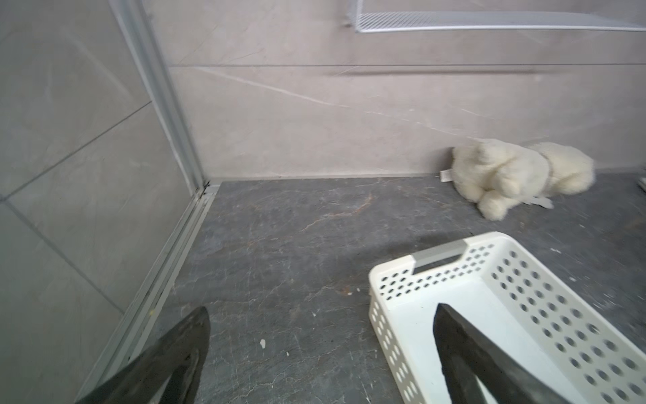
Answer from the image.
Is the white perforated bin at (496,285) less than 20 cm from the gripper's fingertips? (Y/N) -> N
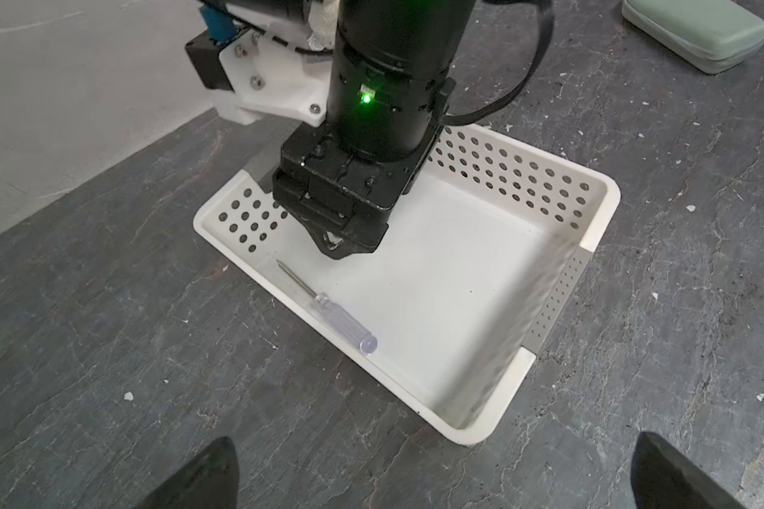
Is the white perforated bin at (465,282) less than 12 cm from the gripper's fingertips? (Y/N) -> N
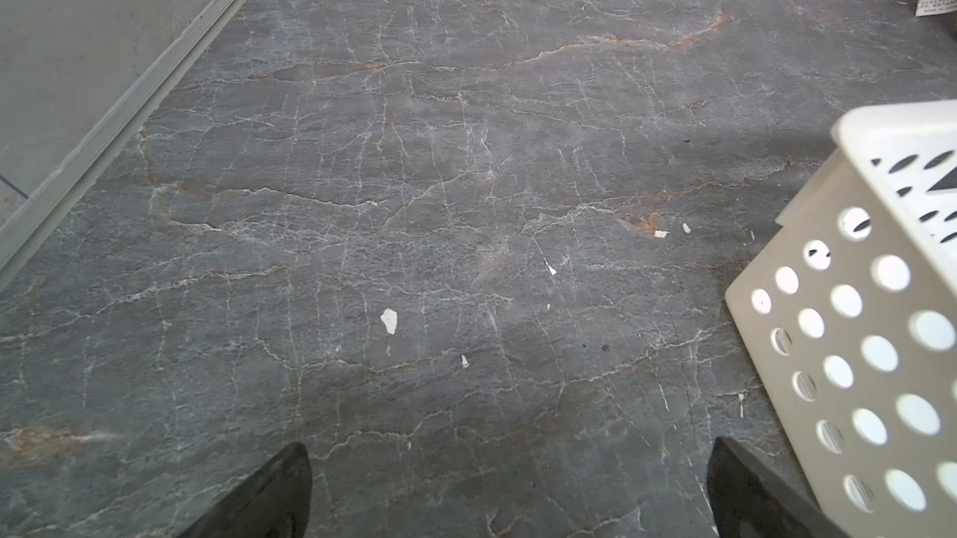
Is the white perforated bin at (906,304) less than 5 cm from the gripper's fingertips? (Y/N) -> N
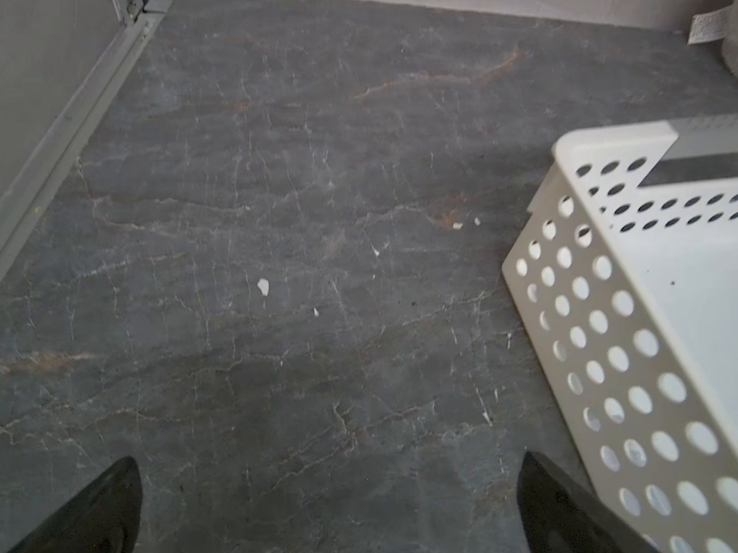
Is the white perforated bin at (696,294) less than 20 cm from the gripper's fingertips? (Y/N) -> N
